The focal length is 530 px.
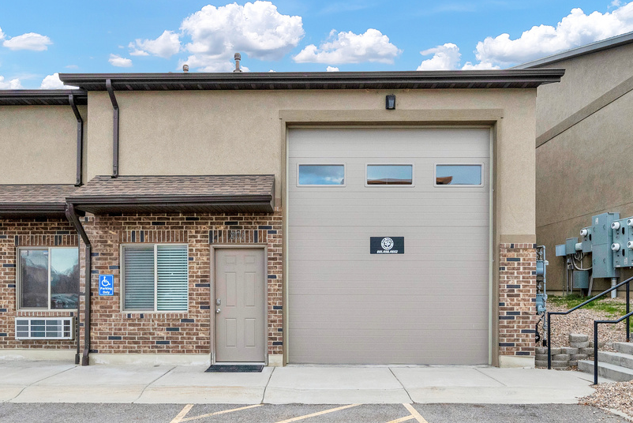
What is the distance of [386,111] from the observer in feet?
34.4

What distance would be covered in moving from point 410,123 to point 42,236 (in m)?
7.74

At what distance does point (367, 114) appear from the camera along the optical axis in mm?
10476

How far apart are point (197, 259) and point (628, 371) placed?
7716mm

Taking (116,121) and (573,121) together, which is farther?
(573,121)

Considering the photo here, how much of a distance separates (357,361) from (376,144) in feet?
14.2

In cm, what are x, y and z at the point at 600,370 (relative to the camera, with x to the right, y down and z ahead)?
(493, 278, 940)

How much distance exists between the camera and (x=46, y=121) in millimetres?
10786

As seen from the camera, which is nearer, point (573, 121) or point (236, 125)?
point (236, 125)

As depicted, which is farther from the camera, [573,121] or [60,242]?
[573,121]

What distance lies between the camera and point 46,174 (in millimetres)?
10707

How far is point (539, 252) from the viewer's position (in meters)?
10.8

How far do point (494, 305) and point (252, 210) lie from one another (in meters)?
4.99

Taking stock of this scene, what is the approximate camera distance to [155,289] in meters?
10.1

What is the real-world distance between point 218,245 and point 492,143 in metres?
5.74

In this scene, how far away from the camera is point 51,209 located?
976 centimetres

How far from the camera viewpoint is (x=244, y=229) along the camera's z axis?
1014 cm

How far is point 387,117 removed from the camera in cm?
1048

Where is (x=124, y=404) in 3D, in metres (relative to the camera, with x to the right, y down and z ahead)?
(-2.80, 2.81, 7.42)

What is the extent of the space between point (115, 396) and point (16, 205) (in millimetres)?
4359

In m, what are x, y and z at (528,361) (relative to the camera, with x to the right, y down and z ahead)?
(4.00, 2.84, 10.13)
